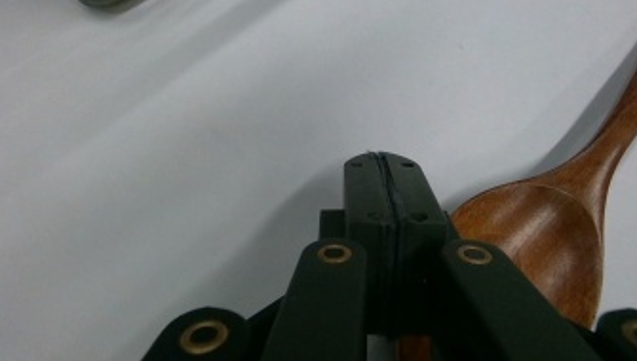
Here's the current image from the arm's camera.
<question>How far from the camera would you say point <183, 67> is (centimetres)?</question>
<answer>13.4 cm</answer>
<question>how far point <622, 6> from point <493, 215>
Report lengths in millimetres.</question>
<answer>107 mm</answer>
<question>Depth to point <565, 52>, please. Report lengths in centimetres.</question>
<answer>13.2 cm</answer>
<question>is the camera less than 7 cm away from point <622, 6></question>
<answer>no</answer>
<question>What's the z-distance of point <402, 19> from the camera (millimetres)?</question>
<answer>137 mm</answer>
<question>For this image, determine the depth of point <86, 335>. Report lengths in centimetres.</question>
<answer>11.1 cm</answer>
